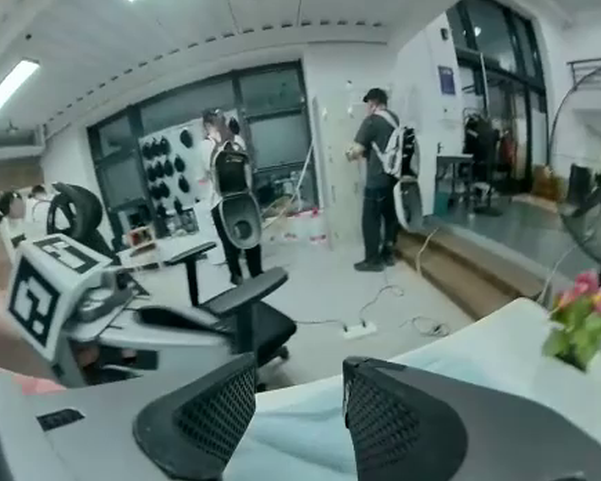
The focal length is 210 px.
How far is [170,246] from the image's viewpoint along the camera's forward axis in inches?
112.04

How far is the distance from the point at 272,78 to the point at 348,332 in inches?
126.79

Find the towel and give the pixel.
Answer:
(271,478)

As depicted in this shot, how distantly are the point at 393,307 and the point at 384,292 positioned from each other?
0.197 m

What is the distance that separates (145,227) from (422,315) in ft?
12.074

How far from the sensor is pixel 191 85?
2461 millimetres

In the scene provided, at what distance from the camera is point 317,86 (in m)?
2.356

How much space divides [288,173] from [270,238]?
980mm

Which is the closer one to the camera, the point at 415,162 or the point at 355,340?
the point at 355,340

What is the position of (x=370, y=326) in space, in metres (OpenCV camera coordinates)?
(0.456, 0.552, 1.240)

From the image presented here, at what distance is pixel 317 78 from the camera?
2.322 m

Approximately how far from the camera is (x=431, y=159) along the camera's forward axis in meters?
2.274

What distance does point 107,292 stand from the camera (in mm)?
140

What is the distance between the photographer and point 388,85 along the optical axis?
2134 mm

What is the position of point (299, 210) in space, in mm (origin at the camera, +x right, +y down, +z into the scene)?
(-19, -406, 2839)

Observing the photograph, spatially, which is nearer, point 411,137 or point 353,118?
point 411,137

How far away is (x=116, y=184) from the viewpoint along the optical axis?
268.7 cm

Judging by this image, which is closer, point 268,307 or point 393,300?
point 268,307
